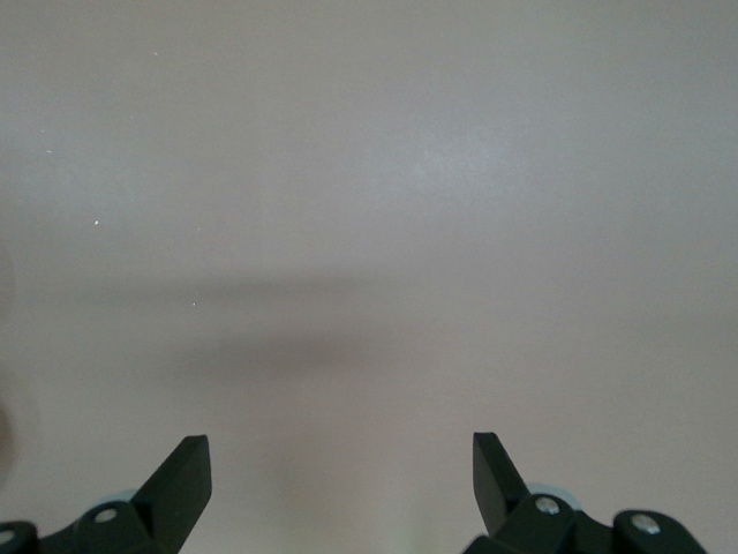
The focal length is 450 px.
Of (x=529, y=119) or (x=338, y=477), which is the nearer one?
(x=529, y=119)

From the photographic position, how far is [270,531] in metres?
0.632

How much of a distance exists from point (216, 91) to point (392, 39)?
22.3 centimetres

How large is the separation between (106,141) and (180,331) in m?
0.257

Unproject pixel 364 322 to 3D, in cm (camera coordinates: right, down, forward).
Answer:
(-0.9, 5.7, 58.4)

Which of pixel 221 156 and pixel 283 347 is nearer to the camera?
pixel 221 156

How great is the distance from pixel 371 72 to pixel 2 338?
0.599 m

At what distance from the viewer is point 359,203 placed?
56.1cm

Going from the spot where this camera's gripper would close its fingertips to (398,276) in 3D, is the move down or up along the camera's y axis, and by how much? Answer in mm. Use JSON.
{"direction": "up", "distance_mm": 63}

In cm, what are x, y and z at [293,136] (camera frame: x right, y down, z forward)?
(-9.7, -17.5, 54.9)

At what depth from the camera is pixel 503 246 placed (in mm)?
565

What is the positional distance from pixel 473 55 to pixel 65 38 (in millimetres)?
495

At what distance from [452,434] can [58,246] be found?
57.7 cm

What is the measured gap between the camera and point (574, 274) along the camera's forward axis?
0.569 m

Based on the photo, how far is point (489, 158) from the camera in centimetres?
54.9

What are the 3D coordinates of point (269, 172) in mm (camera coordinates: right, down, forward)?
(-128, -133, 557)

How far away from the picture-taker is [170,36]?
1.756ft

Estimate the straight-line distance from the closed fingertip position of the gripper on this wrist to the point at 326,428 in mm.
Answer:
469

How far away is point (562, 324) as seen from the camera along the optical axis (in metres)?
0.579

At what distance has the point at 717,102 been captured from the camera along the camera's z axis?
533 mm

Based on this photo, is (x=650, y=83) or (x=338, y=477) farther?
(x=338, y=477)

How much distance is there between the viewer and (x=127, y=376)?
0.601 metres

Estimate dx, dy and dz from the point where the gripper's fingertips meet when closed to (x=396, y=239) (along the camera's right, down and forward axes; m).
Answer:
(0.041, -0.109, 0.403)

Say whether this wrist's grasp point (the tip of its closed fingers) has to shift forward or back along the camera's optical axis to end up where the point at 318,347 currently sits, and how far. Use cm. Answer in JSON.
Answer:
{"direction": "forward", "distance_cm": 42.6}

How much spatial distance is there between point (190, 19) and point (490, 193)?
1.379ft
